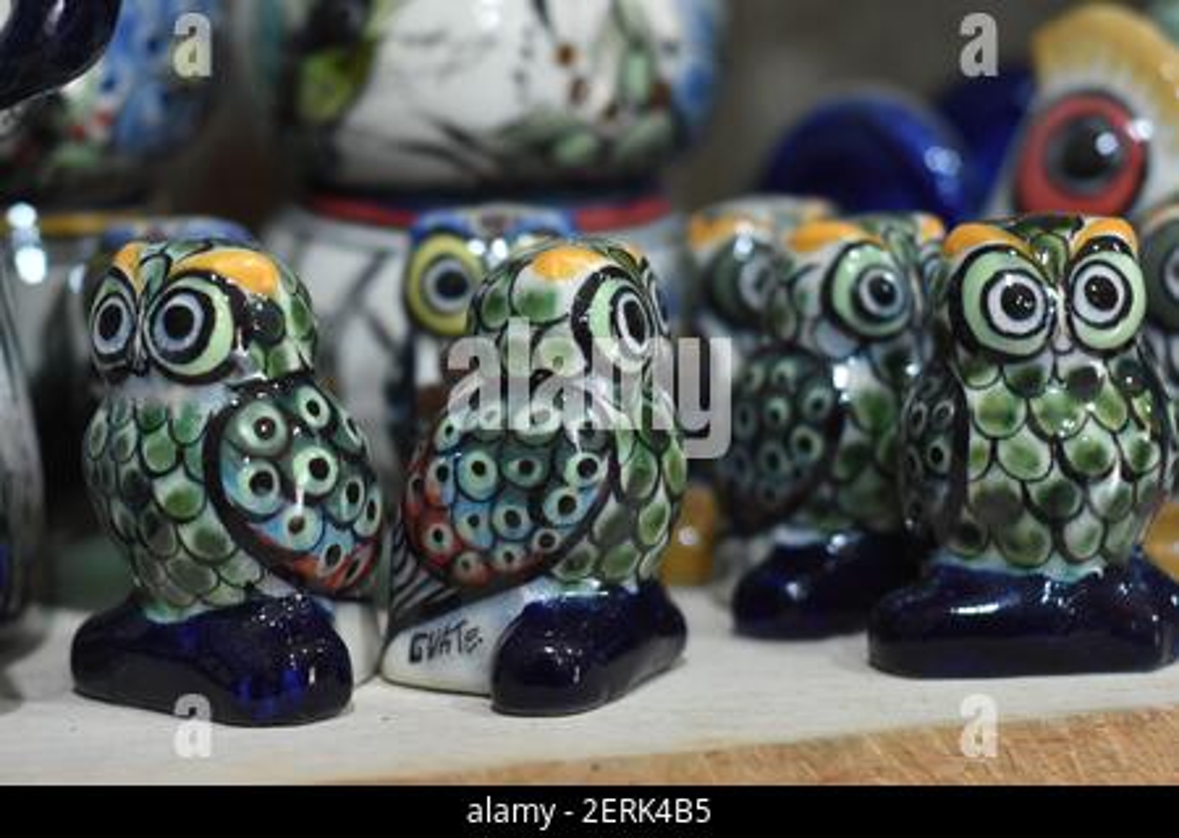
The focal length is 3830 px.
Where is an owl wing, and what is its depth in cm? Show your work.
Pixel: (499, 498)
Opposite edges: (394, 566), (609, 430)
Size in pixels = √((609 − 394)² + (566 − 430)²) = 254 px
Actual size ≈ 4.0 cm
Distance from the camera = focal length × actual size / size in pixels = 3830 × 4.0 / 254 = 60.3 cm
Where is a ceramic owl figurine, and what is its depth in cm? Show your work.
Pixel: (226, 493)
Opposite edges: (189, 242), (258, 724)
Size in pixels = √((258 − 189)² + (724 − 242)²) = 487 px
Actual size ≈ 7.6 cm
Distance from the camera = focal length × actual size / size in pixels = 3830 × 7.6 / 487 = 59.8 cm
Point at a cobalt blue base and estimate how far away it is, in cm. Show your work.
Pixel: (218, 661)
Opposite edges: (72, 655), (349, 669)
Size in pixels = √((349 − 72)² + (669 − 655)²) = 277 px
Actual size ≈ 4.3 cm
Distance from the camera = focal length × actual size / size in pixels = 3830 × 4.3 / 277 = 59.5 cm
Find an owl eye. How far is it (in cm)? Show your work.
Pixel: (1083, 158)
Opposite edges: (1015, 192), (1141, 127)
Size in pixels = √((1141 − 1015)² + (192 − 127)²) = 142 px
Actual size ≈ 2.6 cm
Distance from the camera = focal length × actual size / size in pixels = 3830 × 2.6 / 142 = 70.1 cm
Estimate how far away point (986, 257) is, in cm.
60.6
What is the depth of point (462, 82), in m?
0.68
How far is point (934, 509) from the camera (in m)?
0.62
